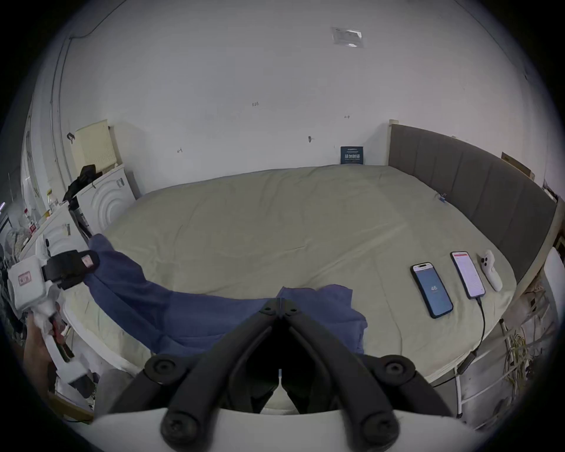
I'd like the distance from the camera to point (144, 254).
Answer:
46.8 cm.
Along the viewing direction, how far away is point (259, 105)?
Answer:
90.6 cm.
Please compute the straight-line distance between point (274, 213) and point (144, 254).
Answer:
51.4 cm.
